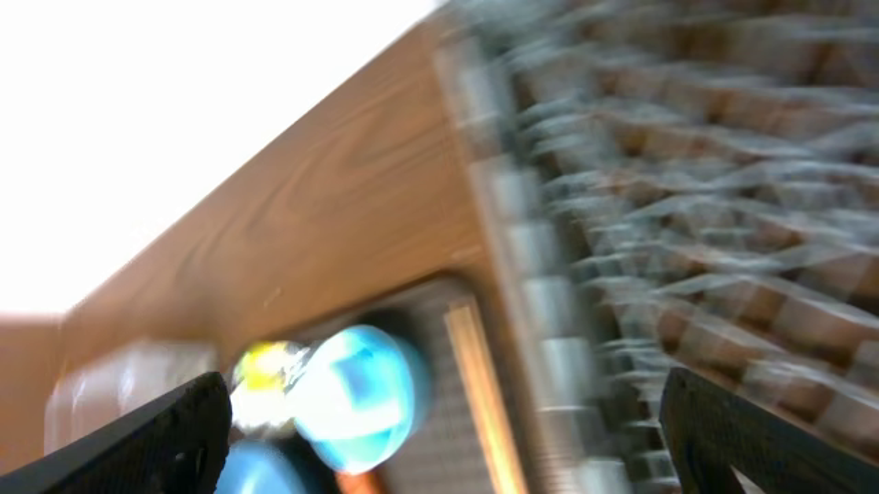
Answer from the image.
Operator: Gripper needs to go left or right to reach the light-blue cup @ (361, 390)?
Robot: left
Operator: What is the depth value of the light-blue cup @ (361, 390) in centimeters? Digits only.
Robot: 37.4
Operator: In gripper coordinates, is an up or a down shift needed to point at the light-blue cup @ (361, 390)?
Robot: down
